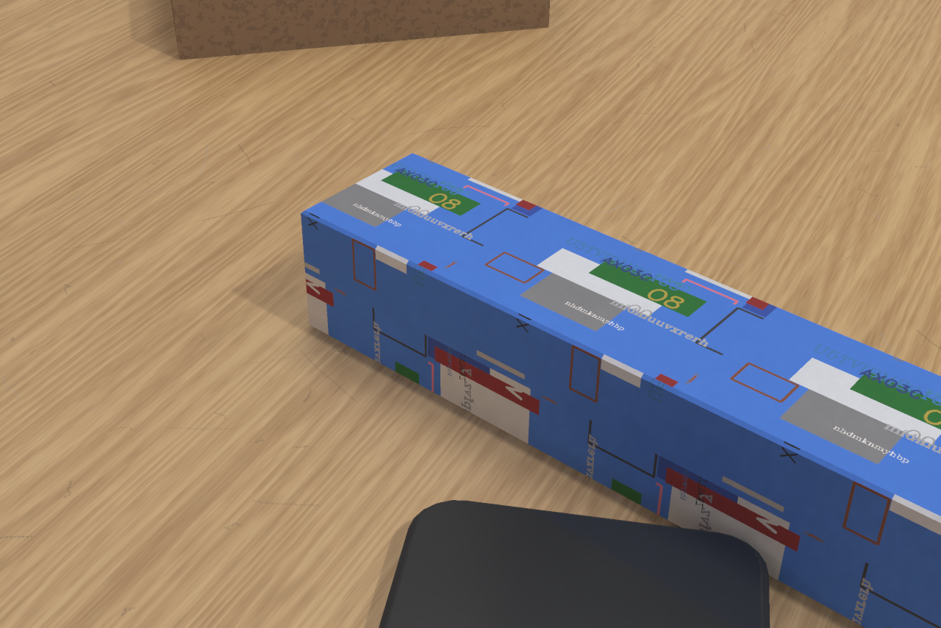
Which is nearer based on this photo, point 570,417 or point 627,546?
point 627,546

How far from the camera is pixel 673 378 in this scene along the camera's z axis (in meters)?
0.28

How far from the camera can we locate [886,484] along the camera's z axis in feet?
0.82

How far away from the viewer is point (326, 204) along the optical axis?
1.096 ft

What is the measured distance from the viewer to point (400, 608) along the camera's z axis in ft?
0.85

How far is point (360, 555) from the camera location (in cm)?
28.3

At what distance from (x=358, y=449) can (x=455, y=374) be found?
1.18 inches

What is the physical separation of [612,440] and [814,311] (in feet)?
0.32

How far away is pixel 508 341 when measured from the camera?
301 millimetres

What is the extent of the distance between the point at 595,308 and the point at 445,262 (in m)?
0.04

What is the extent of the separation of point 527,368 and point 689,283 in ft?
0.14

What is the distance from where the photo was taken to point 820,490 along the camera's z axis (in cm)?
25.9

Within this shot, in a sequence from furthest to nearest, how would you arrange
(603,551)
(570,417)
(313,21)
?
1. (313,21)
2. (570,417)
3. (603,551)

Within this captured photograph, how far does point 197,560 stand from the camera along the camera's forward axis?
0.28 m

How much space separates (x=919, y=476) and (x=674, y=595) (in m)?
0.05

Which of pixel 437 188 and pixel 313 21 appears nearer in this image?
pixel 437 188

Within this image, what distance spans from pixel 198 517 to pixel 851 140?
0.26 metres

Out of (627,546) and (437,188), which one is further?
(437,188)

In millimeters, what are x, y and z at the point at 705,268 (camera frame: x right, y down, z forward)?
(68, -13, 378)

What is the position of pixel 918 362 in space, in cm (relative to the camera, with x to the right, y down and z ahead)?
(11.7, 1.3, 34.2)

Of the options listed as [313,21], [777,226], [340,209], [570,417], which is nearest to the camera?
[570,417]

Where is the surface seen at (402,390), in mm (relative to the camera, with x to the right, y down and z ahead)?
(-17, 19, 330)

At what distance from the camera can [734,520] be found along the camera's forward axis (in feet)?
0.91
